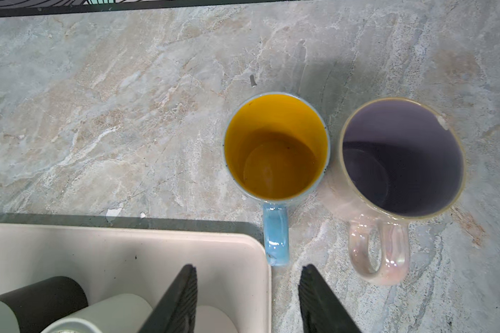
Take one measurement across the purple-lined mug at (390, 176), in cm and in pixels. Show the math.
True size ≈ 13.2 cm
Opposite edges: (349, 238), (434, 111)
Size in pixels = √((434 - 349)² + (238 - 111)²) = 153 px
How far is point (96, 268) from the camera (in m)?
0.279
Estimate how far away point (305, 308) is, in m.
0.088
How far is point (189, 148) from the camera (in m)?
0.318
